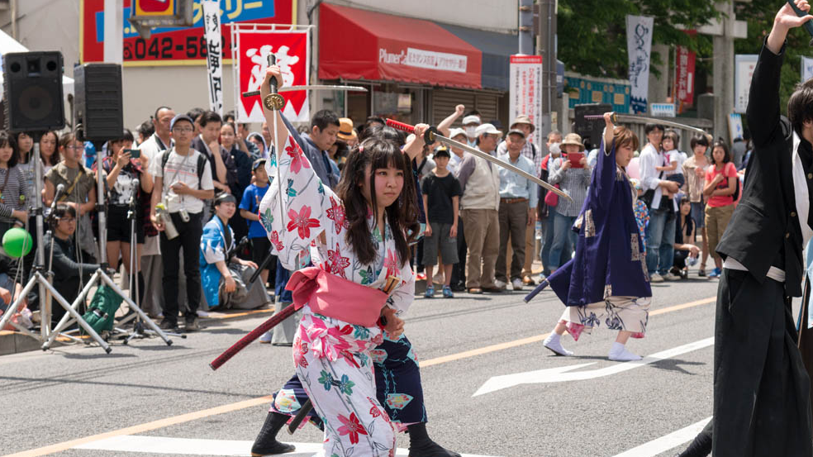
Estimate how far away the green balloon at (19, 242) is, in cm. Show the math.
Edges: (17, 227), (17, 258)
True span ≈ 25.6 cm
Span in pixels = 258 − 227 = 31 px
Focal length ≈ 1280 px
Distance from the camera = focal length × true span / span in pixels = 1280 × 25.6 / 31 = 1057.0 cm
